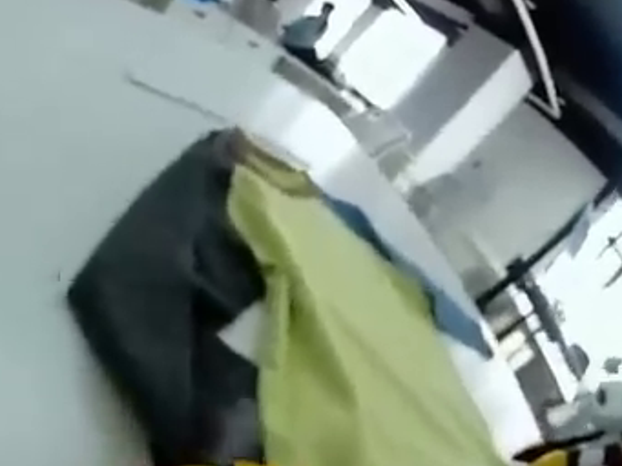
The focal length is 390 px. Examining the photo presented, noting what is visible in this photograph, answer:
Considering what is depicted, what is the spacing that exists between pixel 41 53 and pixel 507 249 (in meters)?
4.673

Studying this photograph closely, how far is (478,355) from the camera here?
0.550 meters

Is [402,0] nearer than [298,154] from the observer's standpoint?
No

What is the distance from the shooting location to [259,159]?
0.412m

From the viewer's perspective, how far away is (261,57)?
2.350 m

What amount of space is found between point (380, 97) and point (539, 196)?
2.449 meters

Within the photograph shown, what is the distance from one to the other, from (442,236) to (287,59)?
287.7 centimetres

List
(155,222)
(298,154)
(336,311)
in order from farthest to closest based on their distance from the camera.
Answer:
(298,154) > (336,311) > (155,222)

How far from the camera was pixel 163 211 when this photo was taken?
0.221m

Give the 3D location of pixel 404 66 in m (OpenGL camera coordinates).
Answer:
(1.395, 2.343, -5.040)

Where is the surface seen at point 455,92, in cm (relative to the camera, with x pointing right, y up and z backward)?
(171.0, 164.0, -407.2)

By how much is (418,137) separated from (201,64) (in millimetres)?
4014

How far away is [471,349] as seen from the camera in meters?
0.541

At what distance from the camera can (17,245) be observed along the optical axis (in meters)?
0.139

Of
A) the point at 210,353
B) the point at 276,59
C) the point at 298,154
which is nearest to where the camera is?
the point at 210,353

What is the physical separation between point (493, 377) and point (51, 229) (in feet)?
2.018

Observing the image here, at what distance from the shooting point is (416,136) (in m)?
4.282

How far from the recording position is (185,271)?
191 millimetres

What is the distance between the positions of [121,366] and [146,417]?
0.024 meters

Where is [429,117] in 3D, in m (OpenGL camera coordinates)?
(1.406, 1.344, -4.236)

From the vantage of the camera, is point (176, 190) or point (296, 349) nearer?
point (296, 349)

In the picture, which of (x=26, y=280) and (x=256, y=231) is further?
(x=256, y=231)

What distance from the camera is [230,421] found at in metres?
0.149
